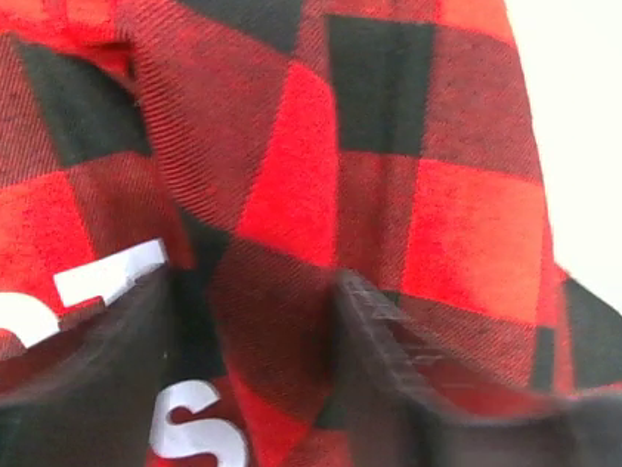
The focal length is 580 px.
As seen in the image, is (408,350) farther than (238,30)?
No

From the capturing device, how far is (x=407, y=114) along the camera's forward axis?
156 mm

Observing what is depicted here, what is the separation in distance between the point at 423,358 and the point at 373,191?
76 mm

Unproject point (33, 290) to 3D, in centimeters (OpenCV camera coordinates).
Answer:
(-6.4, 1.3, 13.0)

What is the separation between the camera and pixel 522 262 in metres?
0.159

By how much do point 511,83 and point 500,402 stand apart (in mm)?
113

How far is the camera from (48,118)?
13.0 centimetres

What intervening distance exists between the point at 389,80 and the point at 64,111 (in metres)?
0.084

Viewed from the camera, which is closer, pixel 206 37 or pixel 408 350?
pixel 408 350

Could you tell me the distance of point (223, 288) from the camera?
135 millimetres

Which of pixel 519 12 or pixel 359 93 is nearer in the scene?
pixel 359 93

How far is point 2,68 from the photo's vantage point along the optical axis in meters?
0.125

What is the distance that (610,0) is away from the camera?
22.5 centimetres

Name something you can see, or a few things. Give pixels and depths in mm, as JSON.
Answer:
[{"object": "clothing", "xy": [247, 118], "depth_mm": 127}]

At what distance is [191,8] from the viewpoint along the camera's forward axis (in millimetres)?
119

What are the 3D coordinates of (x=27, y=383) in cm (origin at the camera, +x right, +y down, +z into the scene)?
(-3.6, 1.9, 7.3)

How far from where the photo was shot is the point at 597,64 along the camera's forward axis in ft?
0.746

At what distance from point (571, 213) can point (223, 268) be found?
16.0 centimetres
